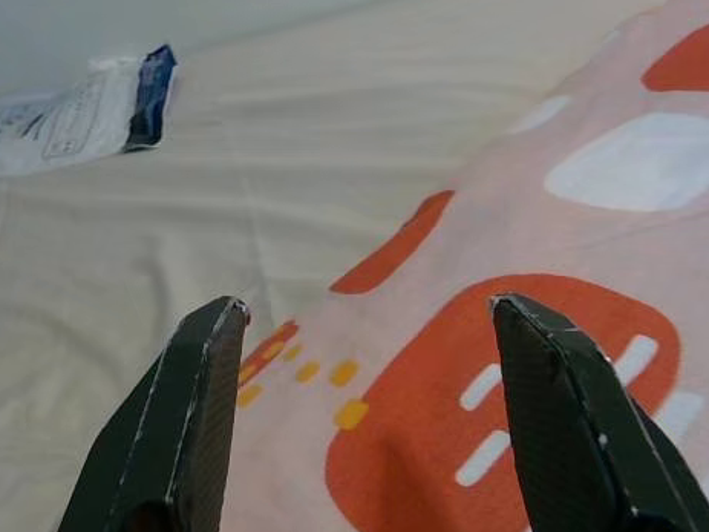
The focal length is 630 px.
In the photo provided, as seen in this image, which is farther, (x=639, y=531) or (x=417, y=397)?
(x=417, y=397)

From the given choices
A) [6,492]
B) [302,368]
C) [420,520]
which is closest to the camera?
[420,520]

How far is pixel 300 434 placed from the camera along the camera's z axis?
16.0 centimetres

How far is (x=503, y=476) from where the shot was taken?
13.2cm

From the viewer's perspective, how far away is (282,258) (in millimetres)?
466

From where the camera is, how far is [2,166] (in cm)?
71.4

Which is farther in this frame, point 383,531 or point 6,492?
point 6,492

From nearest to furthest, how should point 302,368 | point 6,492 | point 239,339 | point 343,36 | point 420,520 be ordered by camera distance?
point 239,339
point 420,520
point 302,368
point 6,492
point 343,36

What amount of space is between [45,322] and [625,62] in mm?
451

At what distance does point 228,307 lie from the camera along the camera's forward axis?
10.2 centimetres

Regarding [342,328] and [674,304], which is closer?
[674,304]

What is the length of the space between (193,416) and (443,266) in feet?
0.397

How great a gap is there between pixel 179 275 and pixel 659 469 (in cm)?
45.3

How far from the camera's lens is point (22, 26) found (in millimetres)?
771

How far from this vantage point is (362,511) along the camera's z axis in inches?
5.46

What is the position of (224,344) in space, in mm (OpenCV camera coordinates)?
(-20, 12, 94)

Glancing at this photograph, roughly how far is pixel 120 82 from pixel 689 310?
76.1 cm

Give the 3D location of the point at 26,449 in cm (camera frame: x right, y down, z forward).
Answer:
(-21.8, 12.2, 40.1)

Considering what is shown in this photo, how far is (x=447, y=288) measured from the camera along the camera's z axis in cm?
17.8

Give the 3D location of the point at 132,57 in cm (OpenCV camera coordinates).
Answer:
(-29.0, -27.2, 78.5)

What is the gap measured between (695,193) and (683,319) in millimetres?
47

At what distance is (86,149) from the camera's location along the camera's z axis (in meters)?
0.707
